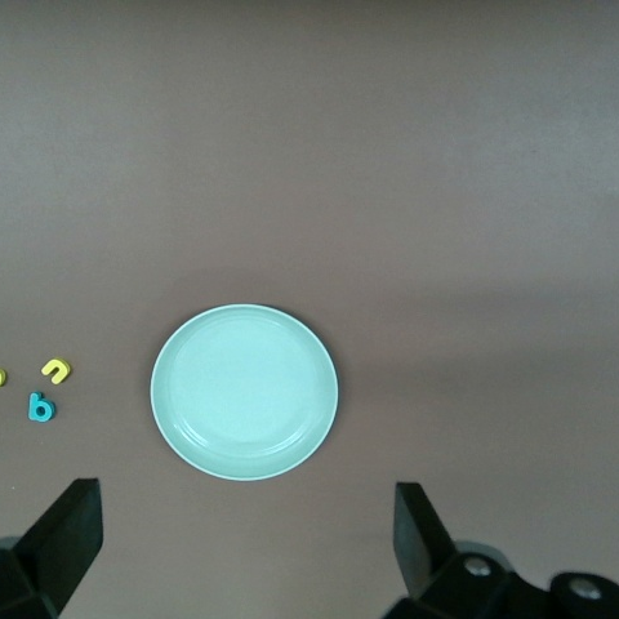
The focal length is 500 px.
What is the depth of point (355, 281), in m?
0.532
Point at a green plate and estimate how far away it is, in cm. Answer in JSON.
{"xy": [245, 390], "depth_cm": 55.0}
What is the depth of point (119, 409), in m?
0.556
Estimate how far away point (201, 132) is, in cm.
49.8
